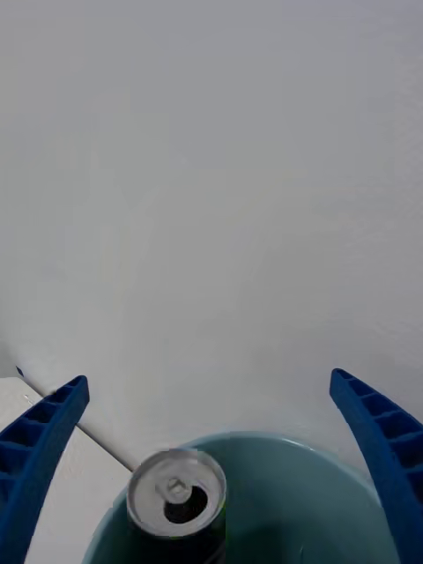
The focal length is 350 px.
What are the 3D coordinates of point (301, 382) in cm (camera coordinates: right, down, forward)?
(6.1, 6.4, 22.4)

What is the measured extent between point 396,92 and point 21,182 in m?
0.377

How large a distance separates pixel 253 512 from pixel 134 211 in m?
0.240

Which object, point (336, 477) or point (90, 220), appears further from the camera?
point (90, 220)

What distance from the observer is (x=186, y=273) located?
10.20 inches

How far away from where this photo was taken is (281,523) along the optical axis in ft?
0.784

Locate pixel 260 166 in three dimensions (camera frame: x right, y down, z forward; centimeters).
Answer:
(2.9, -6.5, 18.9)

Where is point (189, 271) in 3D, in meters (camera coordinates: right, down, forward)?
(-0.013, -0.009, 0.256)

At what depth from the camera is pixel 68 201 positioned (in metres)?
0.333

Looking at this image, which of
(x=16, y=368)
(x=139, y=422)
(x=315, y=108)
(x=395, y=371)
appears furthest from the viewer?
(x=16, y=368)

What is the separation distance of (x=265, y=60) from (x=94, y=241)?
8.68 inches

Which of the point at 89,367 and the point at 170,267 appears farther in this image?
the point at 89,367

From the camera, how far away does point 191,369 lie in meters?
0.299

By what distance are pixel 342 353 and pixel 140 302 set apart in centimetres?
18.2

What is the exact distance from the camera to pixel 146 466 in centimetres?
21.5

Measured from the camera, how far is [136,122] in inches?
9.36

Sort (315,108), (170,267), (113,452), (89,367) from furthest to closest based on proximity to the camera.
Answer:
(113,452)
(89,367)
(170,267)
(315,108)

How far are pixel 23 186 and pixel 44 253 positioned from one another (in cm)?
7.8

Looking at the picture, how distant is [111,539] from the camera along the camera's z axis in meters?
0.190

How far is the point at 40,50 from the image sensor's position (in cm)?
27.7

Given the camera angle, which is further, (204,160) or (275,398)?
(275,398)

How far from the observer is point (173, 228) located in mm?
251

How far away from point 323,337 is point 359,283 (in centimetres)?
4.1
